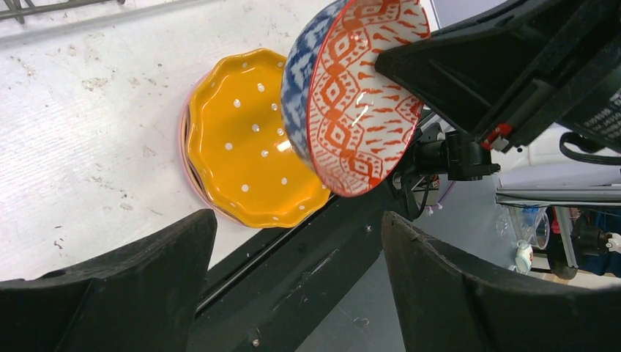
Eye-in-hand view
Measured along the approach axis, the fingertips are short of the patterned bowl seen at (359, 113) by one hundred three millimetres.
For alignment with the patterned bowl seen at (359, 113), the direction of travel is right.
